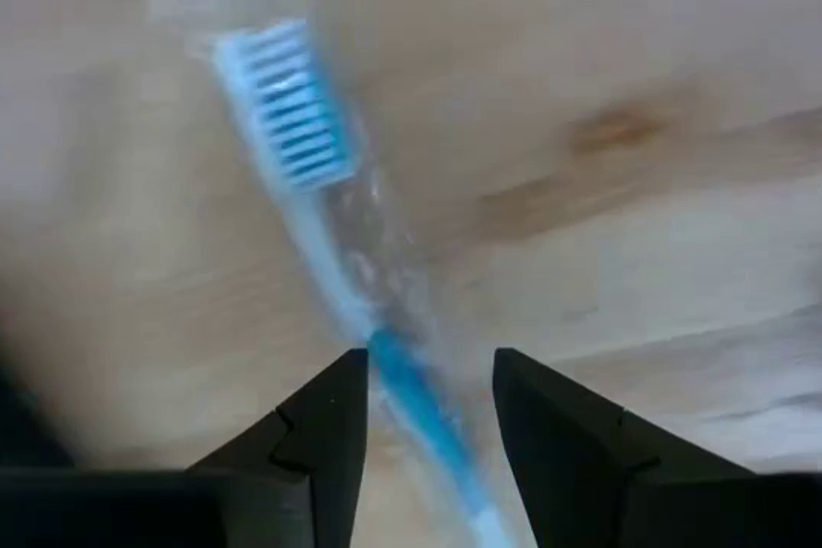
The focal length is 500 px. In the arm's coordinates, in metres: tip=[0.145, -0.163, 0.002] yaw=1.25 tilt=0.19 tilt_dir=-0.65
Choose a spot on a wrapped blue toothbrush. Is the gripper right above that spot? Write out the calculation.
Wrapped blue toothbrush: pixel (347, 261)
Where the gripper would land: (427, 320)
Gap right in the image ≈ -0.020 m
Gap up in the image ≈ 0.016 m
Image right, in the arm's axes = (cos(yaw), sin(yaw)) = (cos(1.25), sin(1.25)) = (0.315, 0.949)
Image up, in the arm's axes = (-sin(yaw), cos(yaw)) = (-0.949, 0.315)
Move = gap right * image right + gap up * image up = -0.020 * (0.315, 0.949) + 0.016 * (-0.949, 0.315) = (-0.021, -0.014) m
Goal = tip + move = (0.145, -0.163) + (-0.021, -0.014) = (0.124, -0.177) m
Length of the move = sqrt((-0.021)^2 + (-0.014)^2) = 0.025 m
Lined up (within 0.02 m)? 0.025 >= 0.02, so no
